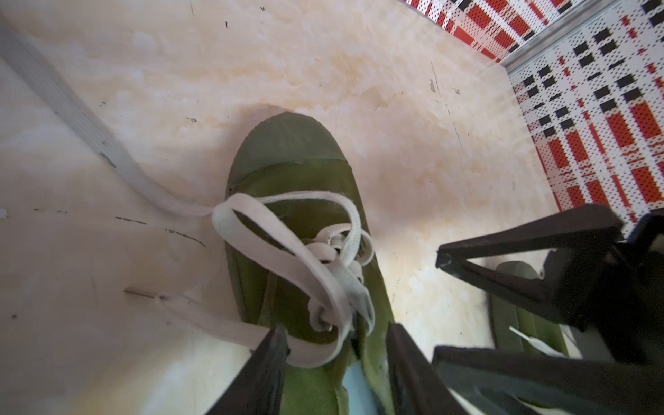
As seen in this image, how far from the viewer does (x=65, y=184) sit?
12.1 centimetres

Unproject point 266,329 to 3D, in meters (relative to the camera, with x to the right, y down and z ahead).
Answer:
(-0.036, 0.061, 0.123)

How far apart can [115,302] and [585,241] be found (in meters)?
0.237

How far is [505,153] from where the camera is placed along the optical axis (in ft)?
1.467

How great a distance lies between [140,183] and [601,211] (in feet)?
0.816

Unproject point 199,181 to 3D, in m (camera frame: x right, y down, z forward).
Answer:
(-0.090, -0.015, 0.155)

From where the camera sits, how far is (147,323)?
0.124 m

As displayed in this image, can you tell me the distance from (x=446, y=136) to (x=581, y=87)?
0.468 m

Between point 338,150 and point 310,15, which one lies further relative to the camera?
point 310,15

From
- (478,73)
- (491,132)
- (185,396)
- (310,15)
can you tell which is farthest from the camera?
(478,73)

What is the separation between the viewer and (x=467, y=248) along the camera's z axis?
0.437 ft

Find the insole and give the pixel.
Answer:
[354,387]

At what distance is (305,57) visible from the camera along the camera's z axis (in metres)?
0.237

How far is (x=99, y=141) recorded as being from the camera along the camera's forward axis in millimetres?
132

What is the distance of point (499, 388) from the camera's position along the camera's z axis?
0.087 metres

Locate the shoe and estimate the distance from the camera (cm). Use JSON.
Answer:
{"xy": [287, 162], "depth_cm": 14.8}

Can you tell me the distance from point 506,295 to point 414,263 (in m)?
0.102

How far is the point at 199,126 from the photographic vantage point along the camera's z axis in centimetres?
16.4

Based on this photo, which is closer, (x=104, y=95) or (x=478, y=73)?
(x=104, y=95)
